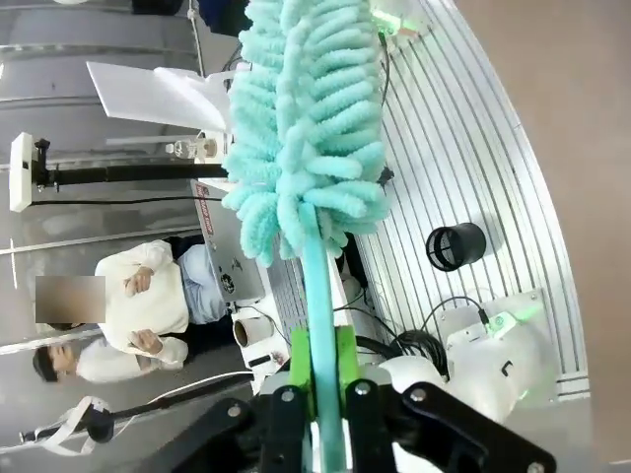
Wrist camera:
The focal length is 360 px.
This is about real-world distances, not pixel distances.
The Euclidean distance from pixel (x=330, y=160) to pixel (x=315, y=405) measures 93mm.
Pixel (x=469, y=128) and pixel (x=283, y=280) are 526mm apart.
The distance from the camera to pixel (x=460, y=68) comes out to 500mm.
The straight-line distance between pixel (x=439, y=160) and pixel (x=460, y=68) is 162mm.
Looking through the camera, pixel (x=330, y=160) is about 137mm away.
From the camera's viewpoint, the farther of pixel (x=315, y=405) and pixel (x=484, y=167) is pixel (x=484, y=167).
